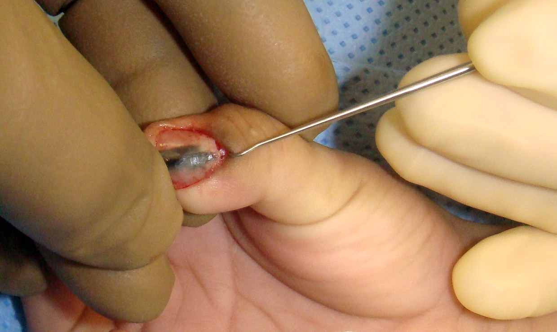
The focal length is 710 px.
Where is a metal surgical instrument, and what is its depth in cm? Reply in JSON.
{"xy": [372, 103], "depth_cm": 15.8}
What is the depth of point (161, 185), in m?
0.153
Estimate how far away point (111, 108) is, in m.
0.140
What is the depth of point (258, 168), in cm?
17.2
